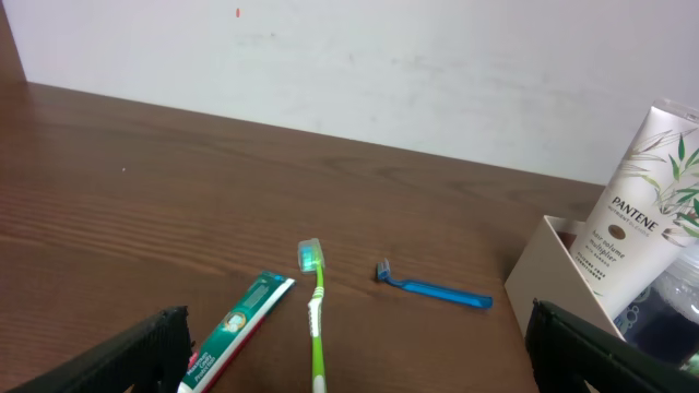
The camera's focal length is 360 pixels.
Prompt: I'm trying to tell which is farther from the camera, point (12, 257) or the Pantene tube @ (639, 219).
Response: Point (12, 257) lies farther out.

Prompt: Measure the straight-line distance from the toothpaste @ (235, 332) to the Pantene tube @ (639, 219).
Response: Roughly 28.3cm in a straight line.

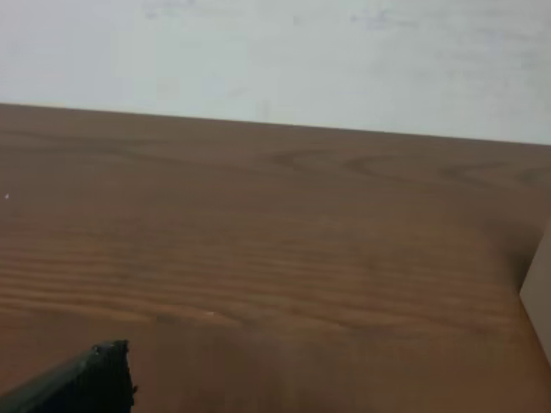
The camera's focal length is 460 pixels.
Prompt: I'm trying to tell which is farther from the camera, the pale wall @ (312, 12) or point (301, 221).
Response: The pale wall @ (312, 12) lies farther out.

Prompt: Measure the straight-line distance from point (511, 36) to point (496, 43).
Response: Roughly 2.0cm in a straight line.

